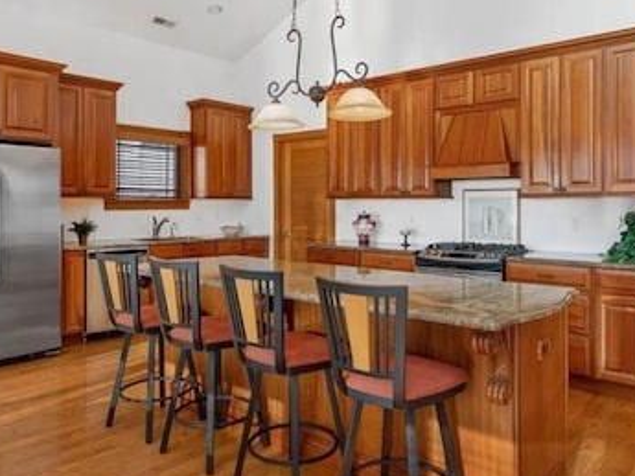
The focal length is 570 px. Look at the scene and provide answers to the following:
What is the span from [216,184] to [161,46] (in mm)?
1712

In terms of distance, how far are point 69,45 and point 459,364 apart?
5.23 metres

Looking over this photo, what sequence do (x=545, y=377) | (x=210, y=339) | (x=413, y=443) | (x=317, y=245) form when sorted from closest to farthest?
(x=413, y=443)
(x=545, y=377)
(x=210, y=339)
(x=317, y=245)

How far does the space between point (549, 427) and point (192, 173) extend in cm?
537

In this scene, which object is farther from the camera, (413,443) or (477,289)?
(477,289)

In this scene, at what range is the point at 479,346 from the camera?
2045 millimetres

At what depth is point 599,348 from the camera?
380cm

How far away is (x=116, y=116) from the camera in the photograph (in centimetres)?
612

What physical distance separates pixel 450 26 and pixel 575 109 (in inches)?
62.3

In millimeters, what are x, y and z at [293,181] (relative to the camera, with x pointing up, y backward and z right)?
(692, -6792, -277)

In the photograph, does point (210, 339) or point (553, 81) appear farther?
point (553, 81)

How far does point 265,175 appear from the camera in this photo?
277 inches

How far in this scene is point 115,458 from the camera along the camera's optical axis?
3.02 metres

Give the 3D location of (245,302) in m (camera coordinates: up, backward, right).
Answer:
(-0.28, -2.50, -0.31)

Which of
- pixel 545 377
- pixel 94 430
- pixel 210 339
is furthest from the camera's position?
pixel 94 430

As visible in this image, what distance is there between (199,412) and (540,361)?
212 cm

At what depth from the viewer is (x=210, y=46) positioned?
6.83 meters

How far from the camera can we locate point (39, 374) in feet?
14.9

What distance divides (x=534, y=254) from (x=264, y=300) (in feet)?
9.17

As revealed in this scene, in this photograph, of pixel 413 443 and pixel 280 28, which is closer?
pixel 413 443

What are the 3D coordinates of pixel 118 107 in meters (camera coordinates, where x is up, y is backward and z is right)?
(1.43, -6.20, -2.16)

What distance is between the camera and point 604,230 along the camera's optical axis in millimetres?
4354

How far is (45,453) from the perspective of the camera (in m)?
3.10
